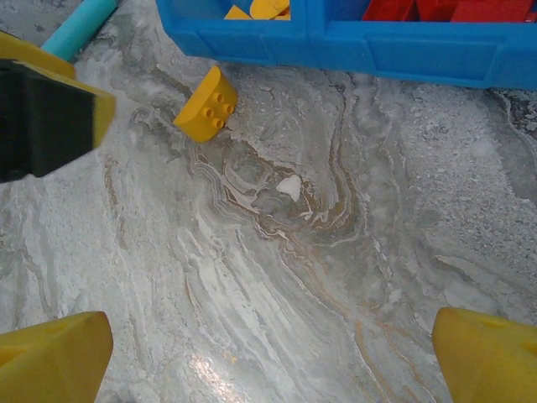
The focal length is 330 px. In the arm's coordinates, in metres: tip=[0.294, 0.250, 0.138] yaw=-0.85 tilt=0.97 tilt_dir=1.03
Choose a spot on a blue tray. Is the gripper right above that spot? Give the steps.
Blue tray: at (325, 35)
Where the gripper would land: (355, 343)
Offset right in the picture ≈ 0.016 m (as if seen from straight overhead; perspective puts the point's pixel left of the landing spot)
Offset up in the picture ≈ 0.184 m
Picture right, in the arm's axes = (cos(yaw), sin(yaw)) = (cos(-0.85), sin(-0.85)) = (0.660, -0.751)
Picture up, in the arm's axes = (-sin(yaw), cos(yaw)) = (0.751, 0.660)
Move = offset right × picture right + offset up × picture up = 0.016 × (0.660, -0.751) + 0.184 × (0.751, 0.660) = (0.149, 0.109) m
Target = tip + move = (0.294, 0.250) + (0.149, 0.109) = (0.443, 0.359) m
Distance to move = √(0.149² + 0.109²) = 0.185 m
Lined up (within 0.02 m)? 0.185 ≥ 0.02, so no
